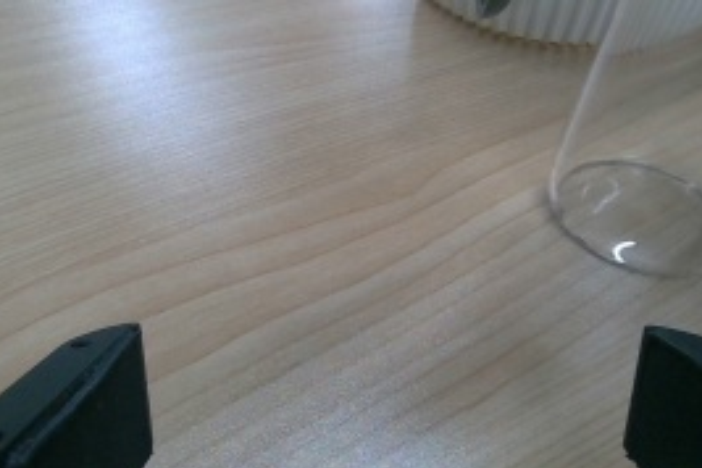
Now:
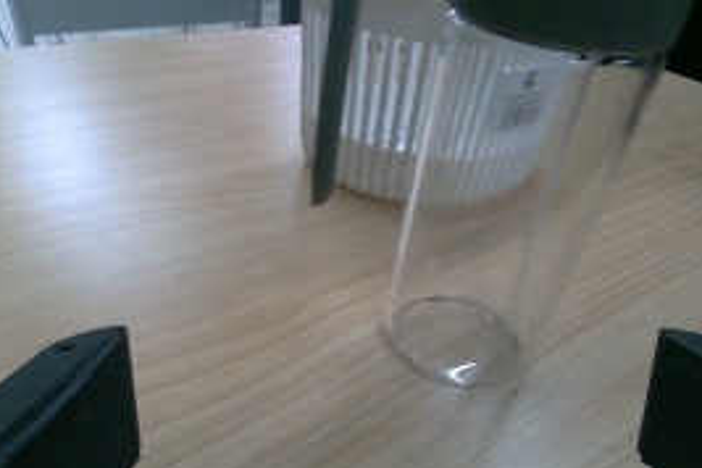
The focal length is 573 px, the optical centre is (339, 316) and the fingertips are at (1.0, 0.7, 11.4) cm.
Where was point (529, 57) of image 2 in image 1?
out of view
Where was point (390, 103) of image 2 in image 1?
out of view
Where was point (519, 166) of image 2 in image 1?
out of view
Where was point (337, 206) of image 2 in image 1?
[468, 49]
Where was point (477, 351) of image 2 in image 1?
[671, 230]
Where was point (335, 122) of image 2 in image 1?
out of view
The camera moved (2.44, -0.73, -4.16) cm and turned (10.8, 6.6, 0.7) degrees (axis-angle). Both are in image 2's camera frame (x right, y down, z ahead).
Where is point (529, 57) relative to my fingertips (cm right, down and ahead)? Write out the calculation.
Match in image 1: out of view, so can't triangulate
Depth by eye ≈ 13.5 cm
Right of the camera = (x - centre x) · depth / focal length = (529 - 339) · 13.5 / 573 = 4.5 cm
Down from the camera = (y - centre y) · depth / focal length = (57 - 316) · 13.5 / 573 = -6.1 cm
From the fingertips = (right, down, depth) - fingertips = (4.5, -6.1, 13.5) - (1.0, 0.7, 11.4) = (3.5, -6.8, 2.1) cm
Would closing now pinch that exact spot? no
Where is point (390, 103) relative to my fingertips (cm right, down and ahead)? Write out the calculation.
Match in image 1: out of view, so can't triangulate
Depth by eye ≈ 26.9 cm
Right of the camera = (x - centre x) · depth / focal length = (390 - 339) · 26.9 / 573 = 2.4 cm
Down from the camera = (y - centre y) · depth / focal length = (103 - 316) · 26.9 / 573 = -10.0 cm
From the fingertips = (right, down, depth) - fingertips = (2.4, -10.0, 26.9) - (1.0, 0.7, 11.4) = (1.4, -10.7, 15.5) cm
Would closing now pinch that exact spot? no
